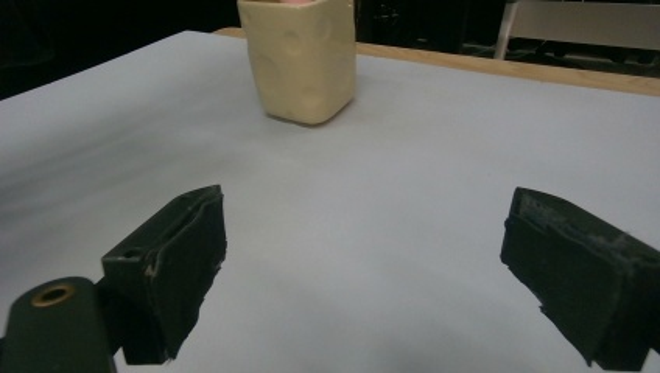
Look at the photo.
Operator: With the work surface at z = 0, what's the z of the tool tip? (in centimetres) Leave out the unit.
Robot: 9.1
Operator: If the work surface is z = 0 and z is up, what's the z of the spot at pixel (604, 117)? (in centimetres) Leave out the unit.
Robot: 0.0
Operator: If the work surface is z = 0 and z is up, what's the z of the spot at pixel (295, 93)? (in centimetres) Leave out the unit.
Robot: 3.7
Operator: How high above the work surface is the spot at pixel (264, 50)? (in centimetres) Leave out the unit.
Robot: 7.4
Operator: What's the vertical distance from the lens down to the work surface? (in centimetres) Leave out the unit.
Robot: 17.1
